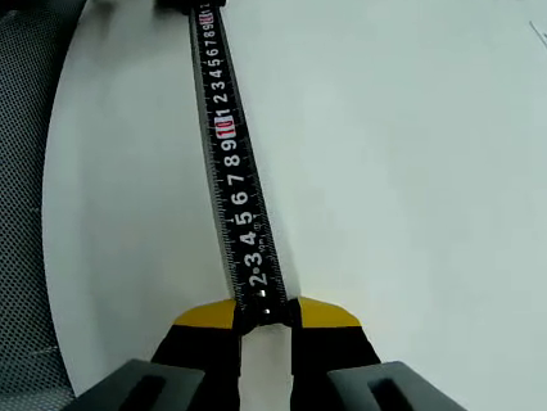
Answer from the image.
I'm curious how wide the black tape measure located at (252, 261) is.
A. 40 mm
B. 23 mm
B

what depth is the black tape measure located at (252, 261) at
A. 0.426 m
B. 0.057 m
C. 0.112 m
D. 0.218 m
C

